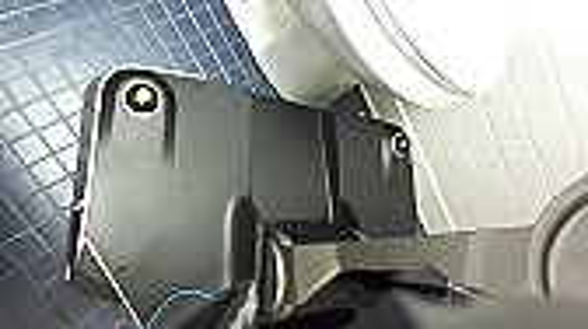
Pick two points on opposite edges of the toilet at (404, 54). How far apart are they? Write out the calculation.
Physical size ≈ 57.7 cm
Edges: (253, 54), (505, 54)
Size in the image = 505 - 253 = 252 px
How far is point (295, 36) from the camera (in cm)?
73.0
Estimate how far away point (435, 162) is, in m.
1.012
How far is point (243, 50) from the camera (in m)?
0.842
